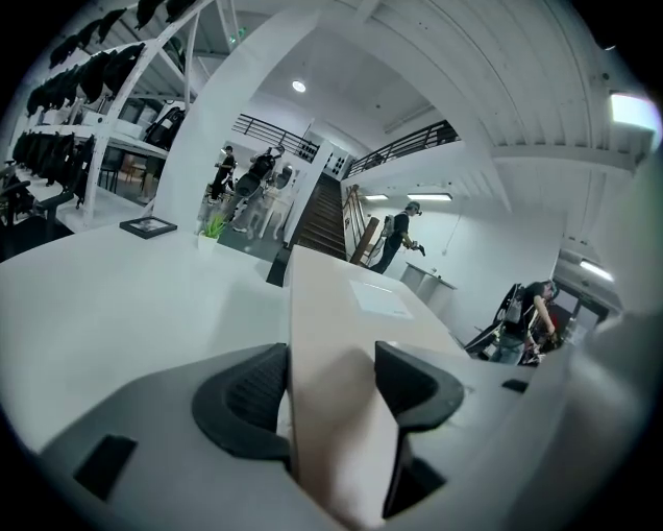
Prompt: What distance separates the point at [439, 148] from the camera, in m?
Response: 2.063m.

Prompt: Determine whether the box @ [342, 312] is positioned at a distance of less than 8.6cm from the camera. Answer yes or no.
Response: No.

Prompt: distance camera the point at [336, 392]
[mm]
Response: 73mm.

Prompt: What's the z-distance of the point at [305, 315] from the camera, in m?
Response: 0.109m.

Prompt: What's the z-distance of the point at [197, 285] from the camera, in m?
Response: 0.263m.

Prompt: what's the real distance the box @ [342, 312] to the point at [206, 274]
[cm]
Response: 34.8cm.

